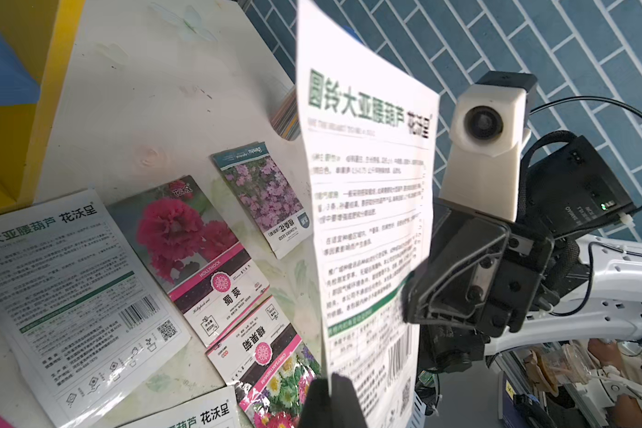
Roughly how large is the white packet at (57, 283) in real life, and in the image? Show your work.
True size ≈ 17.4 cm
Edges: (8, 213), (131, 389)
Size in the image = √((131 − 8)² + (389 − 213)²) = 215 px
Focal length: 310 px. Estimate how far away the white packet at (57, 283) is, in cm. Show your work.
Distance from the camera = focal length × true size ÷ size in the image = 310 × 17.4 ÷ 215 = 25.1 cm
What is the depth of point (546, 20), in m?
0.543
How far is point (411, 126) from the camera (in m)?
0.126
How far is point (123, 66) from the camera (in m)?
0.413
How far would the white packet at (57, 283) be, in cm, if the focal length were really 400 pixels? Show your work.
Distance from the camera = focal length × true size ÷ size in the image = 400 × 17.4 ÷ 215 = 32.4 cm
